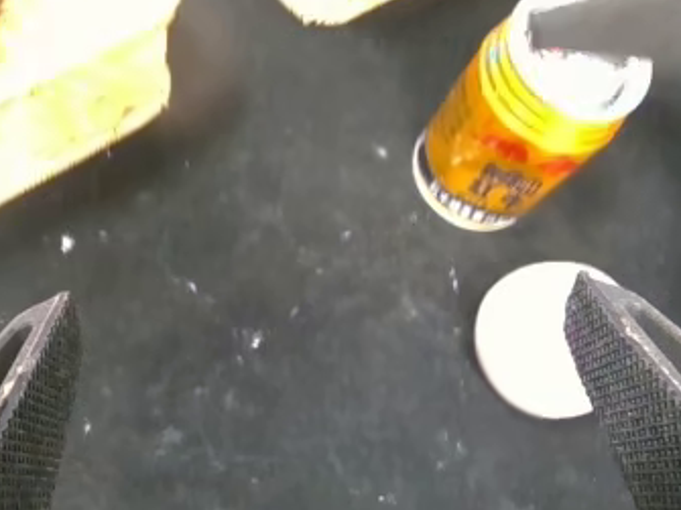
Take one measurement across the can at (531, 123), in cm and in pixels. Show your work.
Real span ~ 6.2 cm
Opposite edges: (469, 61), (576, 167)
Span in pixels = sqrt((576 - 469)**2 + (167 - 61)**2) = 151 px
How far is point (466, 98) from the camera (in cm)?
27.3
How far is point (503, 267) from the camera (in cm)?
32.1
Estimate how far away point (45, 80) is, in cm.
23.7
